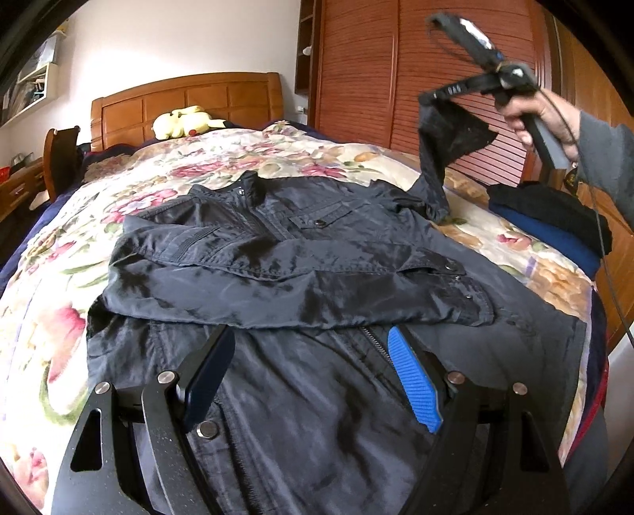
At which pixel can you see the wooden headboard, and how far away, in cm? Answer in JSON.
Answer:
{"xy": [186, 99], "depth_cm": 118.5}

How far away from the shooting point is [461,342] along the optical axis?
0.636 feet

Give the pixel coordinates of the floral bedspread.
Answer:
(59,277)

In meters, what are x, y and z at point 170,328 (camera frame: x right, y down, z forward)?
(-0.132, 0.057, 0.198)

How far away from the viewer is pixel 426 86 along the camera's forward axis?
0.714 metres

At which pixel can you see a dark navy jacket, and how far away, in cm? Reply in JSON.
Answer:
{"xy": [277, 253], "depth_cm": 31.0}

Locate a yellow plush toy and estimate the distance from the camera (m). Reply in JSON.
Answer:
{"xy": [182, 120], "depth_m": 1.112}

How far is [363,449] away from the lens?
11.9 centimetres

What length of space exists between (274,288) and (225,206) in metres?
0.255

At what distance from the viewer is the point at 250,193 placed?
1.471 feet

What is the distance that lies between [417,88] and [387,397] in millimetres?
1117

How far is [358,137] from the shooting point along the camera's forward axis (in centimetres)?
116.8

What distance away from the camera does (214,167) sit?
0.753m

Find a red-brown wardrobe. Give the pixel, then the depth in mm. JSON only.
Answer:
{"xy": [396, 71], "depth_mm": 794}

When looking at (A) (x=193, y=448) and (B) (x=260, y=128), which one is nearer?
(A) (x=193, y=448)

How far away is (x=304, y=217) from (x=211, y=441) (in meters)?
0.354

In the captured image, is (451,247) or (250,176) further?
(250,176)

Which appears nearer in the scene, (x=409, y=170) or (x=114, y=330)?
(x=114, y=330)

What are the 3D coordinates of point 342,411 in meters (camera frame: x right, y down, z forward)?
(0.021, 0.096, 0.143)

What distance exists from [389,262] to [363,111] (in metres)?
1.141

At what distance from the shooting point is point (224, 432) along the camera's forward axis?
125mm

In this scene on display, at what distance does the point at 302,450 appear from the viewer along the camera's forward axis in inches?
4.65
